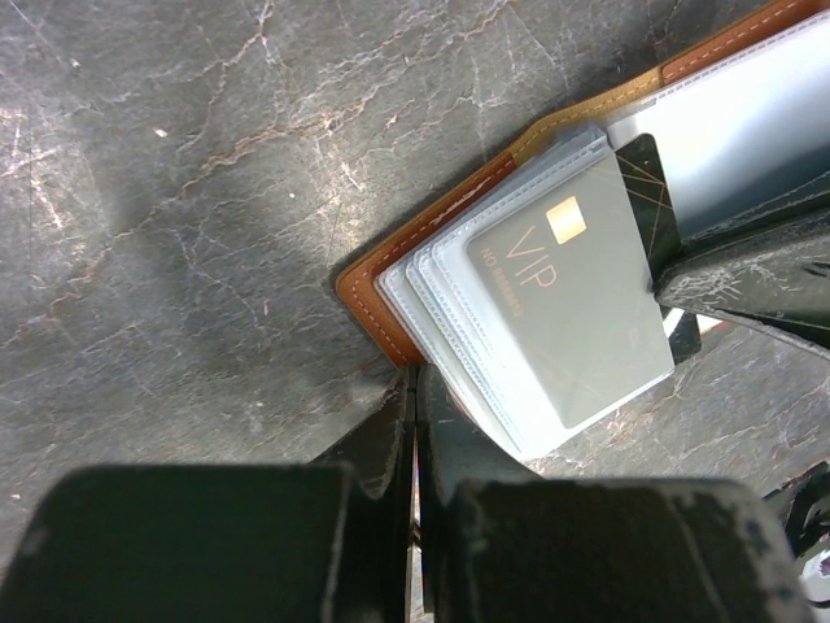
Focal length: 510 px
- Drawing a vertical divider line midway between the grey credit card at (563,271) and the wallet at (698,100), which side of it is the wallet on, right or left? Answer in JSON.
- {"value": "right"}
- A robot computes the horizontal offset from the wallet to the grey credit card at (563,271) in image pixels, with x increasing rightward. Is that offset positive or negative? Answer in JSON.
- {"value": "negative"}
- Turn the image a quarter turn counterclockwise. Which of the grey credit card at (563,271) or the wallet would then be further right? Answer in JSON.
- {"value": "the grey credit card"}
